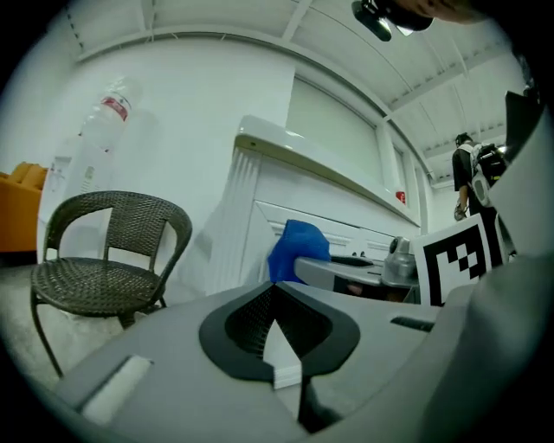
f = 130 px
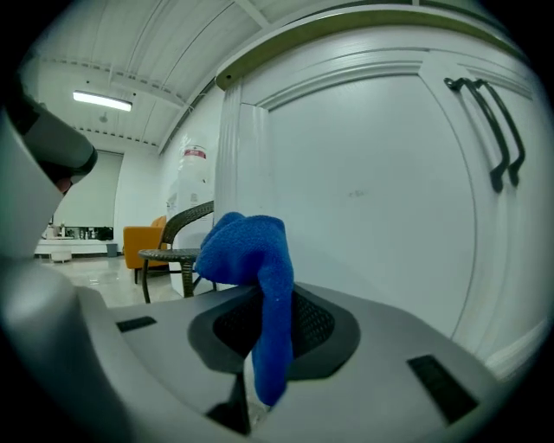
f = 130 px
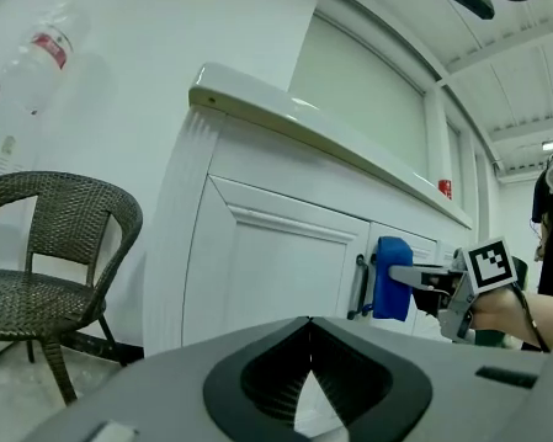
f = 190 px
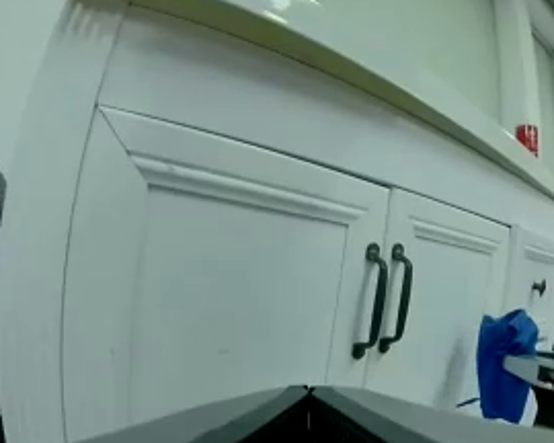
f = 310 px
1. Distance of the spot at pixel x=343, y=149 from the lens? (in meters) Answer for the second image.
0.099 metres.
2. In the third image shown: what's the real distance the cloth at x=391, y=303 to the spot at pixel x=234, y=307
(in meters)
~0.256 metres
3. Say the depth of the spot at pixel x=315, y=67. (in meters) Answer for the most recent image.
About 0.284 metres from the camera.
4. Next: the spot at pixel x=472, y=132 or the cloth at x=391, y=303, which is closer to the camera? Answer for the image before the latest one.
The cloth at x=391, y=303.
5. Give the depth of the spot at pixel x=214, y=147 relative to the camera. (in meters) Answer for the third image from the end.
I'd estimate 1.061 metres.
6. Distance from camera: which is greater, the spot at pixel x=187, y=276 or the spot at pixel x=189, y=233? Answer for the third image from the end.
Looks like the spot at pixel x=189, y=233.
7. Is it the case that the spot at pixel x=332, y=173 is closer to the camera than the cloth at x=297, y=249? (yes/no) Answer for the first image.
no
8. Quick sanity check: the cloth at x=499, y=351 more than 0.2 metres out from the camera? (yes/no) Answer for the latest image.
yes
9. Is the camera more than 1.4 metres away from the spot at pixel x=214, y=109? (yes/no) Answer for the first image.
no
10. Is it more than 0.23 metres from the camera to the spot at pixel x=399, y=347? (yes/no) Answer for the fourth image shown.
yes
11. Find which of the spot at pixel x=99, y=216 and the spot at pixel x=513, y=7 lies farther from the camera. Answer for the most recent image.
The spot at pixel x=513, y=7 is further away.
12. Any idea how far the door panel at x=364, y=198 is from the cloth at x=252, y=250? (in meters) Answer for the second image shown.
0.095 metres
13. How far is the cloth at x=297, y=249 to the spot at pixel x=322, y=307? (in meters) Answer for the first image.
Just about 0.097 metres.
